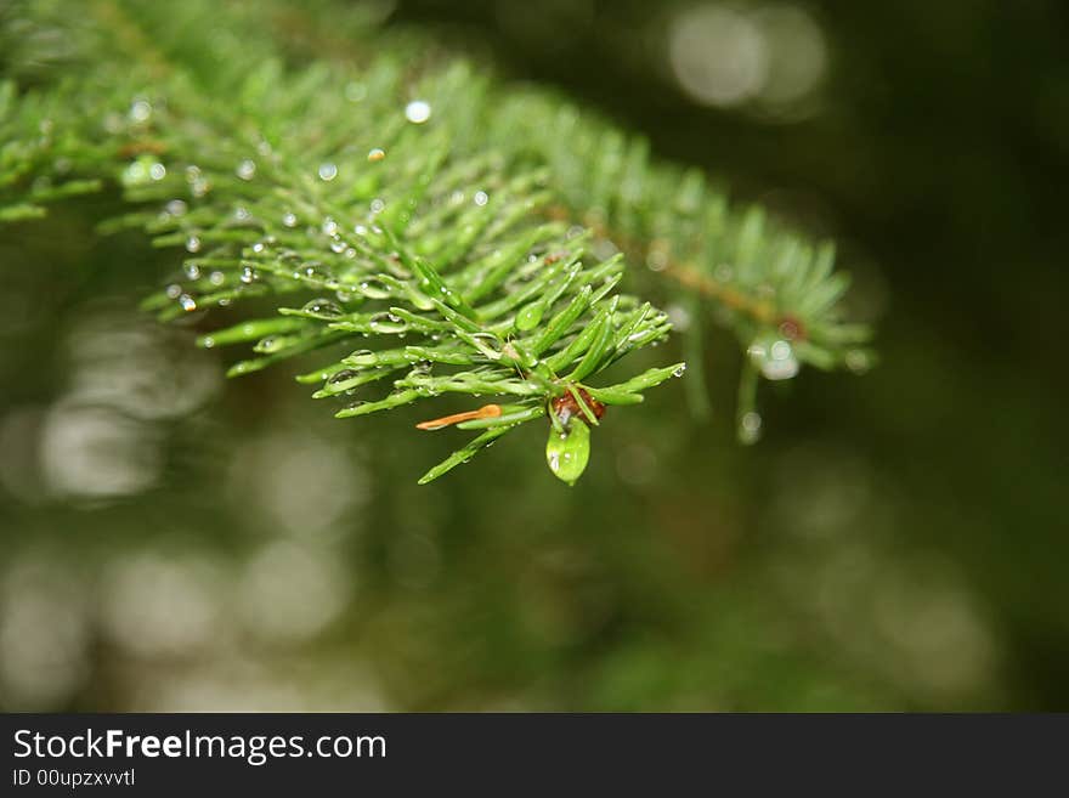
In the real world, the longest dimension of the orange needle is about 1.1 cm.
